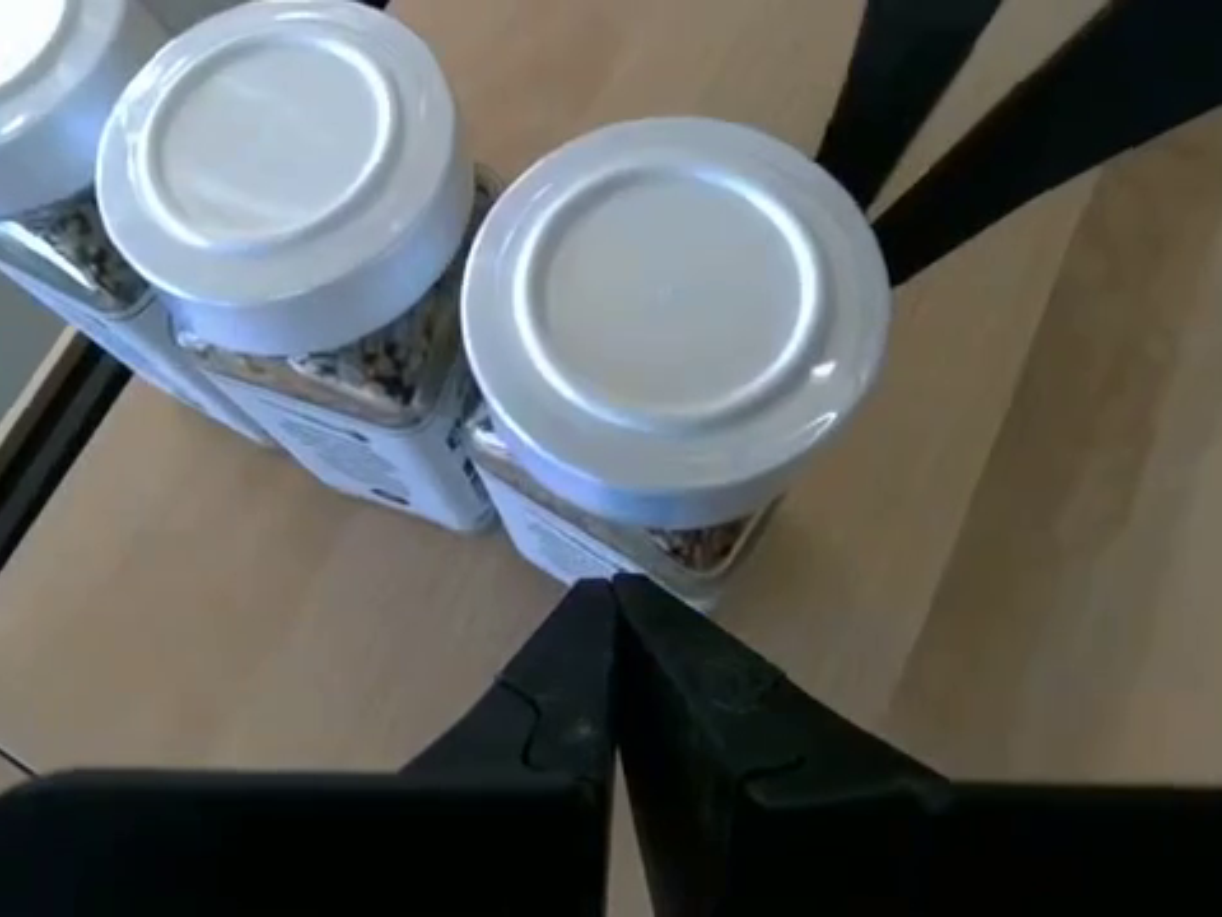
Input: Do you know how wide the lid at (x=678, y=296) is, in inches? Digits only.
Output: 1.6
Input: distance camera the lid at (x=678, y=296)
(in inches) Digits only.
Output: 3.3
